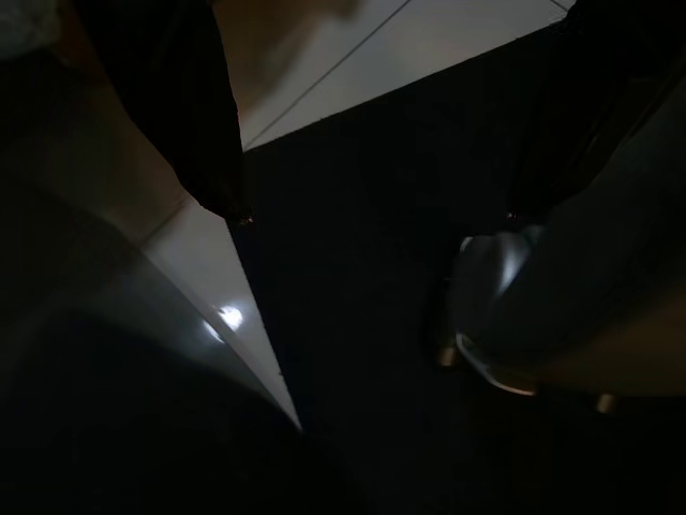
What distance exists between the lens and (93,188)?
758mm

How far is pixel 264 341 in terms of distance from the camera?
24.45 inches

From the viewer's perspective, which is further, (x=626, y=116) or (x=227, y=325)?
(x=227, y=325)

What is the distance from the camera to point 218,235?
0.677 m

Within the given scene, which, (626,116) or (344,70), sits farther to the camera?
(344,70)

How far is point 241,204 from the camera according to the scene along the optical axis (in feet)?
0.354

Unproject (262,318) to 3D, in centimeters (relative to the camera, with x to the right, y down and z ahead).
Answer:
(-12.0, 8.0, 63.6)

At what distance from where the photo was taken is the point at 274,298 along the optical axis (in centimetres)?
64.4

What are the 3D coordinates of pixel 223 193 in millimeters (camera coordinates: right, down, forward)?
(-27, -16, 98)

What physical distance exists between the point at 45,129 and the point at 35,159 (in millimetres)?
65

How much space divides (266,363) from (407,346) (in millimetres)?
203

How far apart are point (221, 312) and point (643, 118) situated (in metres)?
0.618

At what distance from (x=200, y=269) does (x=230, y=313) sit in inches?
3.42

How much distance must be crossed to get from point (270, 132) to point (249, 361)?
348mm

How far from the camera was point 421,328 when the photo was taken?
606 millimetres

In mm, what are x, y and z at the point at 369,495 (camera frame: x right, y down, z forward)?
(36, 310, 572)

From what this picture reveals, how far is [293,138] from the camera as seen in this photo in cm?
68.2

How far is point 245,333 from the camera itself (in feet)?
2.046

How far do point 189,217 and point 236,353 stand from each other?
244 millimetres

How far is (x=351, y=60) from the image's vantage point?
0.677 meters

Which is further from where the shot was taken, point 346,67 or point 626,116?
point 346,67
